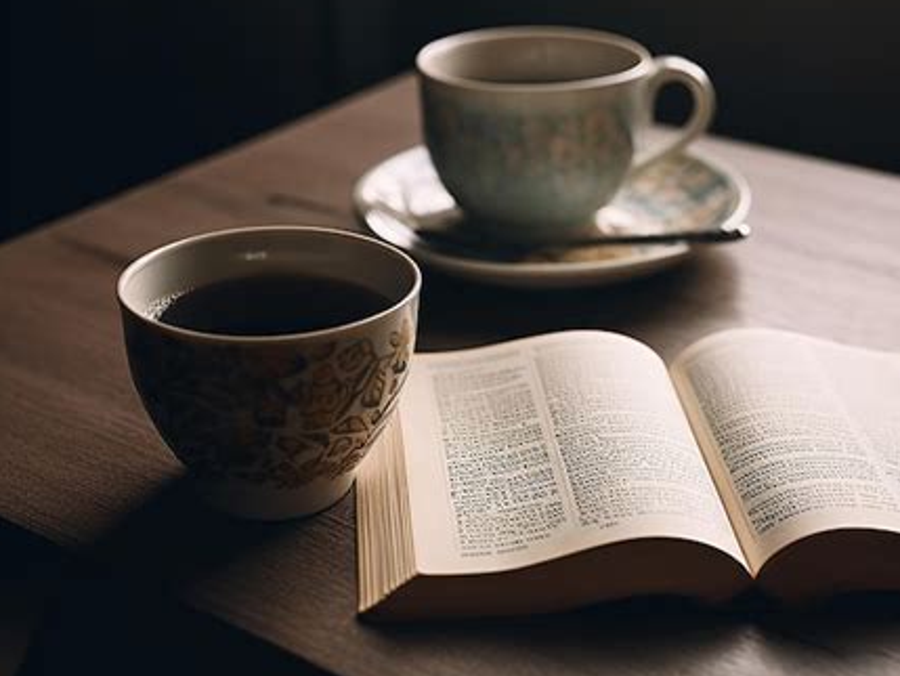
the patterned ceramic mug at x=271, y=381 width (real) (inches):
3.5
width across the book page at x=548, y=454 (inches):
3.6
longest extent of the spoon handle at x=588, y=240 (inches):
4.9
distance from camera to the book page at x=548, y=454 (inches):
22.2
